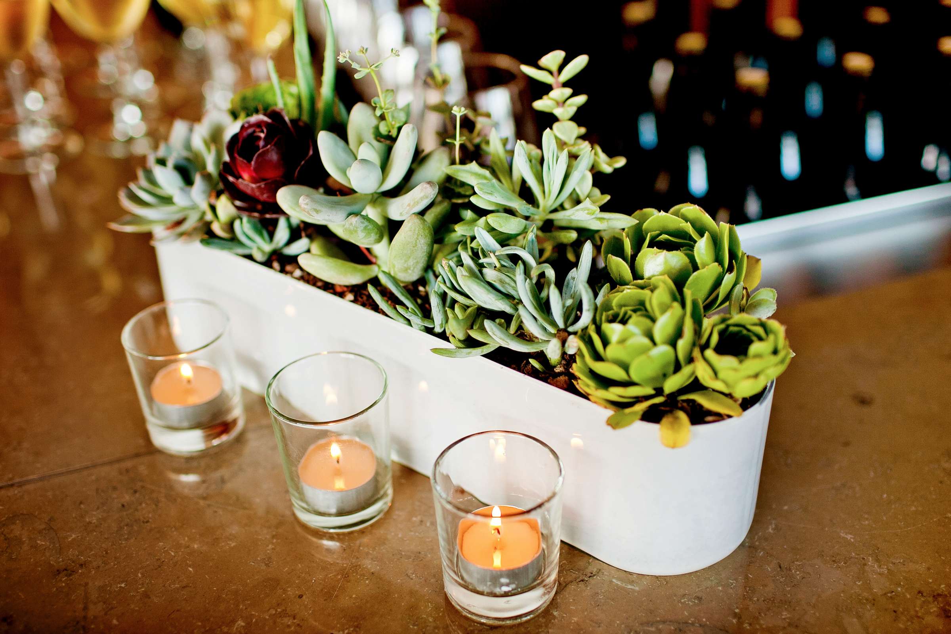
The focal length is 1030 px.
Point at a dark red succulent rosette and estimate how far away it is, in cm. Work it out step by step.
Position in the image: (268, 162)
Edge pixels: (237, 207), (298, 119)
Apparent size = √((298 − 237)² + (207 − 119)²) = 107 px
Physical size ≈ 5.5 cm
Distance = focal length × physical size / apparent size = 1030 × 5.5 / 107 = 52.9 cm
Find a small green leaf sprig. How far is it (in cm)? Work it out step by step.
Position in the image: (568, 108)
Edge pixels: (543, 57), (602, 172)
Apparent size = √((602 − 543)² + (172 − 57)²) = 129 px
Physical size ≈ 6.2 cm
Distance = focal length × physical size / apparent size = 1030 × 6.2 / 129 = 49.5 cm
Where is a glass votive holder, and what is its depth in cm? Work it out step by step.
Position in the image: (498, 525)
Edge pixels: (495, 431), (502, 623)
Apparent size = √((502 − 495)² + (623 − 431)²) = 192 px
Physical size ≈ 8.4 cm
Distance = focal length × physical size / apparent size = 1030 × 8.4 / 192 = 45.1 cm
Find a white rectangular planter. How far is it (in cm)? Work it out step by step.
Position in the image: (484, 396)
Edge pixels: (161, 267), (745, 525)
Apparent size = √((745 − 161)² + (525 − 267)²) = 638 px
Physical size ≈ 29.3 cm
Distance = focal length × physical size / apparent size = 1030 × 29.3 / 638 = 47.3 cm
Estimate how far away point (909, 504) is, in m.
0.505
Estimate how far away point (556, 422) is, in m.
0.459
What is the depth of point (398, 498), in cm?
52.9
